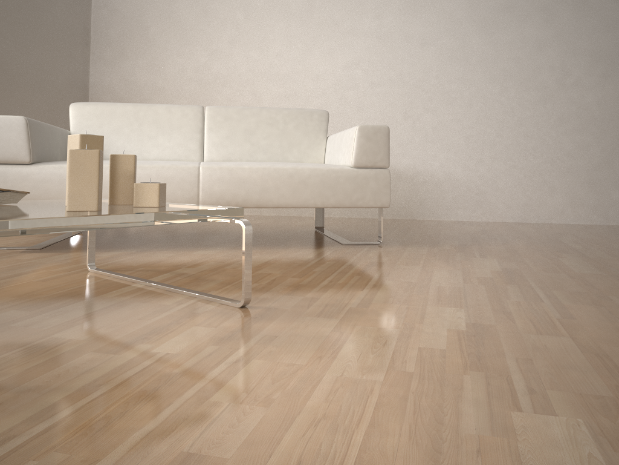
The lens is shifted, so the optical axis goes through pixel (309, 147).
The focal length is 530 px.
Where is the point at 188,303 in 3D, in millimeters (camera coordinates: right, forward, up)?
(-315, 1378, -404)

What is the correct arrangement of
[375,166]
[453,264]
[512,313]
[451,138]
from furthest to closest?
1. [451,138]
2. [375,166]
3. [453,264]
4. [512,313]

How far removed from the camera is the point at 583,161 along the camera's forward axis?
3887 mm

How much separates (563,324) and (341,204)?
1323 mm

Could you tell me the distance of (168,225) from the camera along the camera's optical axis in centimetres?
352

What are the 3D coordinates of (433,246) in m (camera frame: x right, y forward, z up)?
(0.60, 2.56, -0.48)

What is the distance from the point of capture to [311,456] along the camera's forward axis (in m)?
0.63

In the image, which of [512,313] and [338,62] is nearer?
[512,313]

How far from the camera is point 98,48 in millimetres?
5031

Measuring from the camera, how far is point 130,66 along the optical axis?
4930 millimetres

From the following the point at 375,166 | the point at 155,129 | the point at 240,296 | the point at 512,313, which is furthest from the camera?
the point at 155,129

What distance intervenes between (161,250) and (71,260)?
1.32 feet

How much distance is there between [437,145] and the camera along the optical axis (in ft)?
13.7

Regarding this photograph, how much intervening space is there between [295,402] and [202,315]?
0.54 metres

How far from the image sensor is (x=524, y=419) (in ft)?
2.39

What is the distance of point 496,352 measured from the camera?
1.01m

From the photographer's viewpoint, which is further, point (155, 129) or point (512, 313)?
point (155, 129)

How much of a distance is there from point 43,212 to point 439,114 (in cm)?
347

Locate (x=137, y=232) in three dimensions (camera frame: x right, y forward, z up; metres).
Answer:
(-0.99, 3.06, -0.49)

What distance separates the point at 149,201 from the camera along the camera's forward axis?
133cm

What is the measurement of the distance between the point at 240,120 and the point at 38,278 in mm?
1538

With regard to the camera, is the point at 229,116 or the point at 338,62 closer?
the point at 229,116

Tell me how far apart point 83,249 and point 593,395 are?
83.6 inches
